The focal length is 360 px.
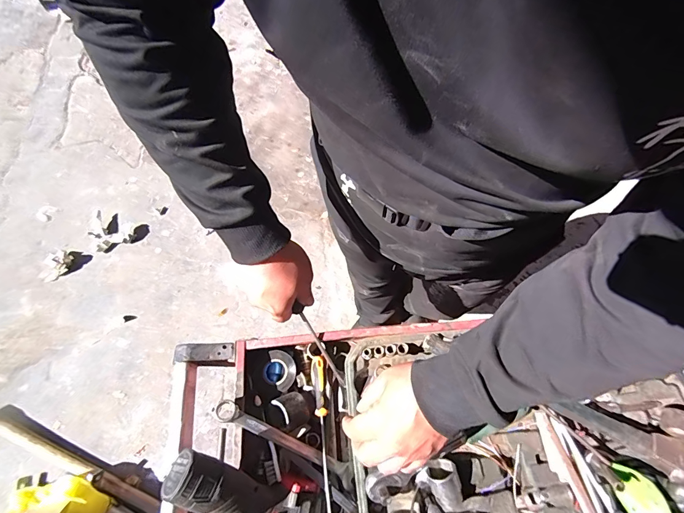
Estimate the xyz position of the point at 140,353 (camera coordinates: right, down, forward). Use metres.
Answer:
(-0.732, 0.352, 1.300)

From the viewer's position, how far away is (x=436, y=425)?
1.260 feet

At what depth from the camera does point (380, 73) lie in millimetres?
211

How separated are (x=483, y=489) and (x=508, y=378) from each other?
25.2 cm

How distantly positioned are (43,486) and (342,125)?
146.4cm

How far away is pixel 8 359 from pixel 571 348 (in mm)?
1727

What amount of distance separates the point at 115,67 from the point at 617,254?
444mm

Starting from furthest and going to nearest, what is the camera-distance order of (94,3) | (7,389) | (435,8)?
(7,389)
(94,3)
(435,8)

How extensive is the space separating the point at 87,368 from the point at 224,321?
1.627ft

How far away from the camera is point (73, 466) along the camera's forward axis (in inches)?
44.35

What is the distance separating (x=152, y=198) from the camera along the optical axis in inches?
63.63

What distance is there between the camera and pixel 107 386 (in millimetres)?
1257

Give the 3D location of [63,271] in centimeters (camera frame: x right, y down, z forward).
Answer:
(-112.0, 6.0, 143.5)

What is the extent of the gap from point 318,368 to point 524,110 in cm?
44.3

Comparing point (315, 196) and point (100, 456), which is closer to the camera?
point (100, 456)

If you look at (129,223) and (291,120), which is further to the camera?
(291,120)

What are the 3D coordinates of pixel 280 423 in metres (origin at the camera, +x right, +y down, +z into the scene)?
(-0.090, 0.244, 0.522)

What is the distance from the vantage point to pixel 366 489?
0.47 meters

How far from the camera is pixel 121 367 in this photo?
128.4 cm

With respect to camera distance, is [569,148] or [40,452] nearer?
[569,148]

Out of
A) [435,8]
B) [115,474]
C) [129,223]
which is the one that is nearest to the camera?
[435,8]

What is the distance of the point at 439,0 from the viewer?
0.578ft

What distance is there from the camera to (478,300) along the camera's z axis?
2.394ft
